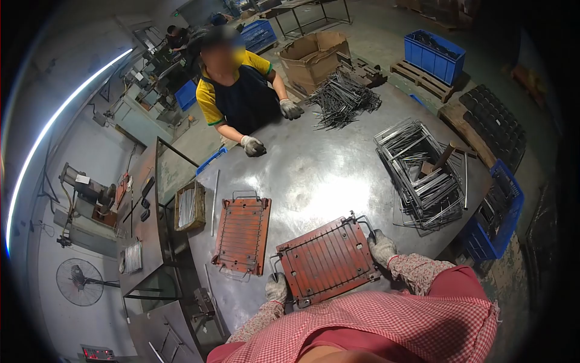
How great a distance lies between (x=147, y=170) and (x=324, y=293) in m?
1.429

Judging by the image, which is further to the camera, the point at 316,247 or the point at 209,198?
the point at 209,198

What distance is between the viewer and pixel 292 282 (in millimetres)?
586

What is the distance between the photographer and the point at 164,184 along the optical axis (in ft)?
7.832

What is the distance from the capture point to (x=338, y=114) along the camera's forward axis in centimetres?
75.9

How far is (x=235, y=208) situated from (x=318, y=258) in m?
0.420

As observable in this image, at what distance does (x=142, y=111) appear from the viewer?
210.0 centimetres

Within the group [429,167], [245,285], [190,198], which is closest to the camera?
[429,167]

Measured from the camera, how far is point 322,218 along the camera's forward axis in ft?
2.159

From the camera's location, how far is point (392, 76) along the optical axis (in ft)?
5.274

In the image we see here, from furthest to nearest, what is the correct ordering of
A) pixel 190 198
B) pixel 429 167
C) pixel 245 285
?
1. pixel 190 198
2. pixel 245 285
3. pixel 429 167

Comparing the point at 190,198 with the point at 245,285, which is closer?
the point at 245,285

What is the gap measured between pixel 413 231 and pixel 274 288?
1.655ft

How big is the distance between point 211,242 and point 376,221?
70.1 cm

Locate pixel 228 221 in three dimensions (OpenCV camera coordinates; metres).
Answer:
(-0.251, 0.163, 0.786)

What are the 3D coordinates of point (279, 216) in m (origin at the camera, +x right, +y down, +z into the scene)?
(-0.022, 0.125, 0.718)

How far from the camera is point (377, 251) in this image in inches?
18.74

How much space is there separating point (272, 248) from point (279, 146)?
46.3 cm

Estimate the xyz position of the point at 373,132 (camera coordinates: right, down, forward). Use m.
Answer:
(0.380, -0.223, 0.717)

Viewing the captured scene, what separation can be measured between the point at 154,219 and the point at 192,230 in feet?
0.967

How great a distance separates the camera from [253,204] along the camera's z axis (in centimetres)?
76.8

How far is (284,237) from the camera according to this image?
0.677 metres

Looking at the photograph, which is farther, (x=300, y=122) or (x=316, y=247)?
(x=300, y=122)
